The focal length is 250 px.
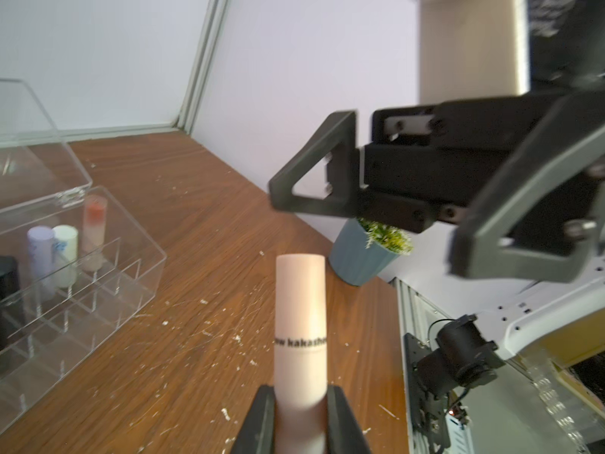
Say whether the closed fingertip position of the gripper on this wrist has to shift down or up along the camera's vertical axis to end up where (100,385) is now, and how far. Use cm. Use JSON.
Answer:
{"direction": "down", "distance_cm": 8.0}

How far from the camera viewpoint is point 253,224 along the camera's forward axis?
0.553 metres

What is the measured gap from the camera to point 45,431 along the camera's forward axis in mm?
186

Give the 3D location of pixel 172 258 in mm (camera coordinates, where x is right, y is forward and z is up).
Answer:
(-194, 375, -46)

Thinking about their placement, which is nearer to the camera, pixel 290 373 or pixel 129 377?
pixel 290 373

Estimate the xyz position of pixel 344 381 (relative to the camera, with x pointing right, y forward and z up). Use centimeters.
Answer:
(6.3, 37.1, -21.9)

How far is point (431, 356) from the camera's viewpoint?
450 mm

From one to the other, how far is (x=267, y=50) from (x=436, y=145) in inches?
23.78

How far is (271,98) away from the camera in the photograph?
0.644 metres

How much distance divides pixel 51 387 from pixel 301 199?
0.264 m

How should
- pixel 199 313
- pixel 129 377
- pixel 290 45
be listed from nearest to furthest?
pixel 129 377, pixel 199 313, pixel 290 45

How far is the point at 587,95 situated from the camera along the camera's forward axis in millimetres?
92

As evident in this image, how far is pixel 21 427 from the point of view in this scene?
0.593ft

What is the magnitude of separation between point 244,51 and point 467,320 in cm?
70.2

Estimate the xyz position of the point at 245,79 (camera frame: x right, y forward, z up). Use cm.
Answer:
(-14.0, 64.9, 33.4)

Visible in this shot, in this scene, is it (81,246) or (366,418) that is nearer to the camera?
(81,246)

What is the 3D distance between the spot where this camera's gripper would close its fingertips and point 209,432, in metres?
0.223

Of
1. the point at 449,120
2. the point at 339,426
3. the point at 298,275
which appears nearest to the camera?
the point at 339,426

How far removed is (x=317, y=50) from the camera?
1.922 feet

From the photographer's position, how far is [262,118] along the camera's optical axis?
26.17 inches

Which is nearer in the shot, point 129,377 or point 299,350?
point 299,350

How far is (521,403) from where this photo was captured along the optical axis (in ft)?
1.857

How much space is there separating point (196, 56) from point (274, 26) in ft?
0.663

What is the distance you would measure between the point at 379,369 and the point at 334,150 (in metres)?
0.388

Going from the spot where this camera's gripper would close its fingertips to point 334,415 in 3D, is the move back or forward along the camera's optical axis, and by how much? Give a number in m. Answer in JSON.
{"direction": "back", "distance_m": 0.020}

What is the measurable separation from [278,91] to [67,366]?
2.002ft

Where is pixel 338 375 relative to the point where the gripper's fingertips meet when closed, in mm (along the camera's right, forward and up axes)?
(56, 281, -154)
